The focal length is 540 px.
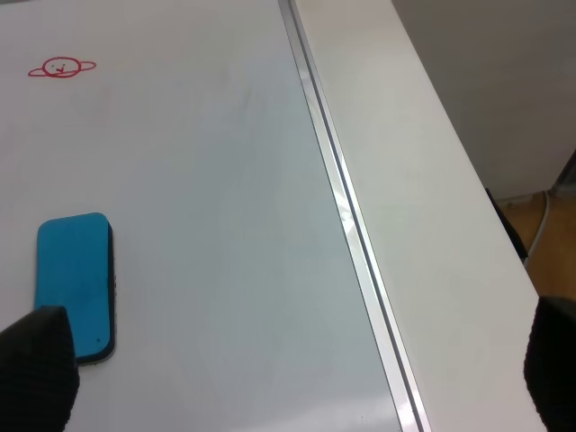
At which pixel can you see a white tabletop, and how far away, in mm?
[432,180], 468 mm

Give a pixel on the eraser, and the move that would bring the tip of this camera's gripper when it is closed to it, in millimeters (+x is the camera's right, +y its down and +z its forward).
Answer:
(75,283), offset (-159, 17, 281)

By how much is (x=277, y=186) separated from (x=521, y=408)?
0.248 metres

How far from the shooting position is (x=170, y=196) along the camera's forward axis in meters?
0.465

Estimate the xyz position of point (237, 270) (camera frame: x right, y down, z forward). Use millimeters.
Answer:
(-38, 39, 417)

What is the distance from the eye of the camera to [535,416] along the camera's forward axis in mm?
342

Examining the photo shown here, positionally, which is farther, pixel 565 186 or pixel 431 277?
pixel 565 186

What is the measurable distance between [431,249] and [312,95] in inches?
8.20

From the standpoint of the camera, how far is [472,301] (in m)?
0.394

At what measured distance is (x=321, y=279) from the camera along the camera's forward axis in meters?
0.410

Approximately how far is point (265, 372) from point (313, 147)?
218 mm

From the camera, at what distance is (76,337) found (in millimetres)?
373

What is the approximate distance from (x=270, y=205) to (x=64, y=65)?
0.982 feet

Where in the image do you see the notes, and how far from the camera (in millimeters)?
(59,67), 581 millimeters

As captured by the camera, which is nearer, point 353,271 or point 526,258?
point 353,271

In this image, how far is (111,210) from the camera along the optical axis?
458 mm

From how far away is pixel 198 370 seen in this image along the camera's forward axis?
0.368 metres

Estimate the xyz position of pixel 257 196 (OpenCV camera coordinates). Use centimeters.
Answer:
(-2.4, -2.0, 46.3)

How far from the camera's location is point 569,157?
935mm

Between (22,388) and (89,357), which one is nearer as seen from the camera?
(22,388)
